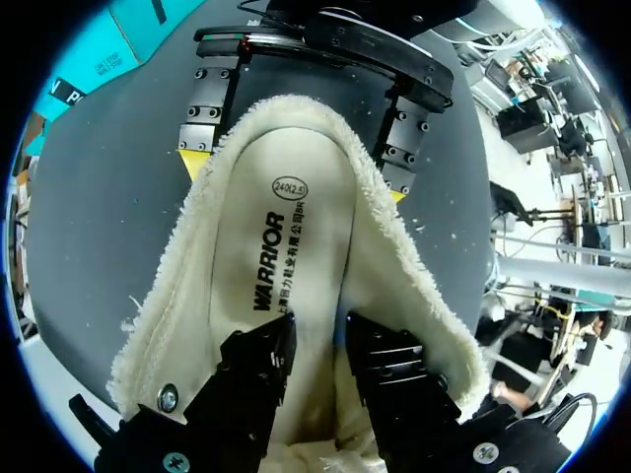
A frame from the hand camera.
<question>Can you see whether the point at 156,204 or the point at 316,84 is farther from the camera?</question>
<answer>It would be the point at 316,84.</answer>
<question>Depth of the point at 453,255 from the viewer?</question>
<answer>The point at 453,255 sits about 15.5 centimetres away.</answer>
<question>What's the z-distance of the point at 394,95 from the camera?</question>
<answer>That's 8.3 centimetres.</answer>
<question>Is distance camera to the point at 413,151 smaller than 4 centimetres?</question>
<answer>no</answer>
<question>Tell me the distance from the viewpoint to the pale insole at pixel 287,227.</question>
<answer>Looks like 10.4 centimetres.</answer>
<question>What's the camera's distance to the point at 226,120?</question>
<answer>Its depth is about 8.4 centimetres.</answer>
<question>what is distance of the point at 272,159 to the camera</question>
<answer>It's roughly 9.8 centimetres from the lens.</answer>
